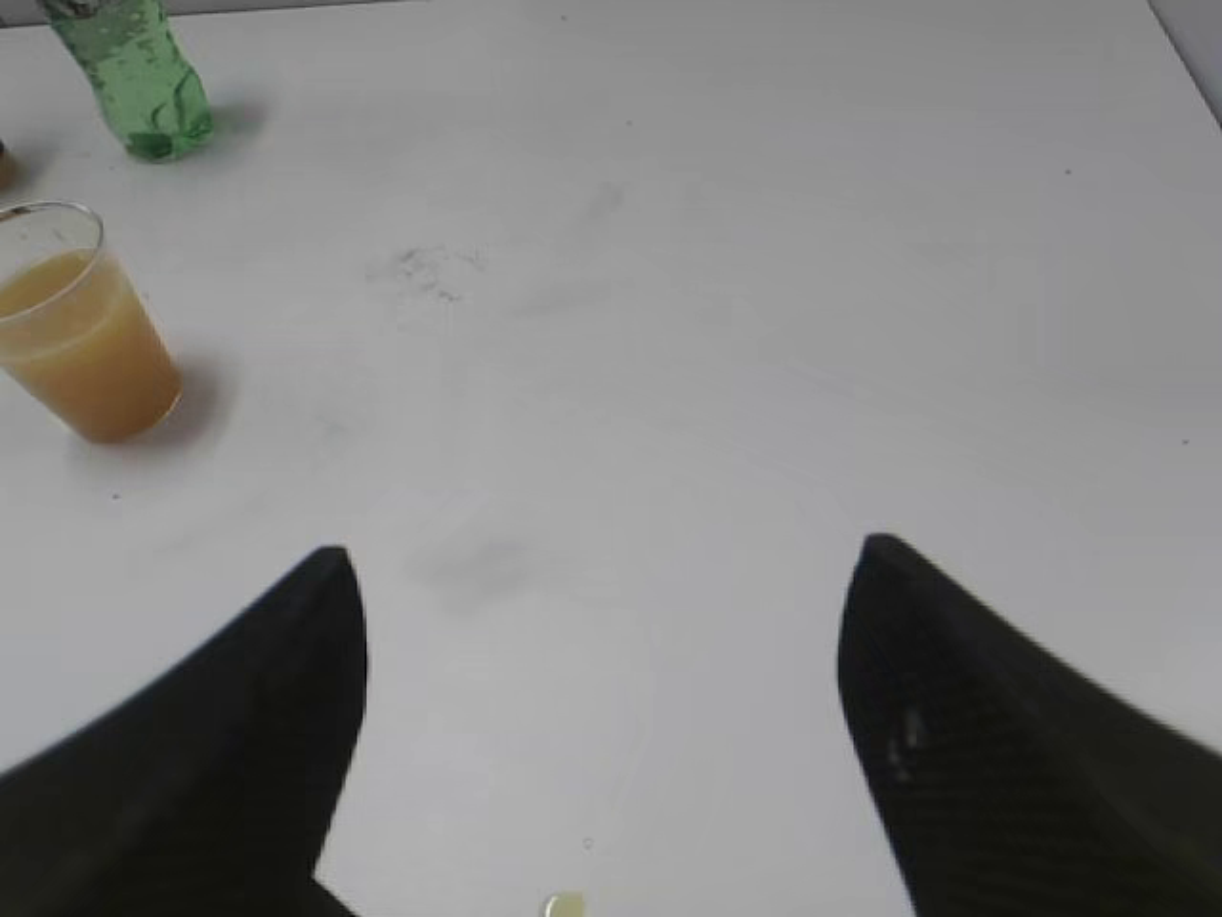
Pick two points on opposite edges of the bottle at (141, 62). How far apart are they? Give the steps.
Real size ≈ 5.2 cm
Opposite edges: (92, 87), (176, 45)
Apparent size = √((176 − 92)² + (87 − 45)²) = 94 px
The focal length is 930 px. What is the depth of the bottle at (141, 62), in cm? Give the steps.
Distance from the camera = focal length × real size ÷ apparent size = 930 × 5.2 ÷ 94 = 51.4 cm
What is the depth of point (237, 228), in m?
0.525
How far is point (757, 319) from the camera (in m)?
0.445
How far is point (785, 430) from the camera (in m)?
0.404
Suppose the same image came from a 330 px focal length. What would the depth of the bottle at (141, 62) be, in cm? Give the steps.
Distance from the camera = focal length × real size ÷ apparent size = 330 × 5.2 ÷ 94 = 18.3 cm
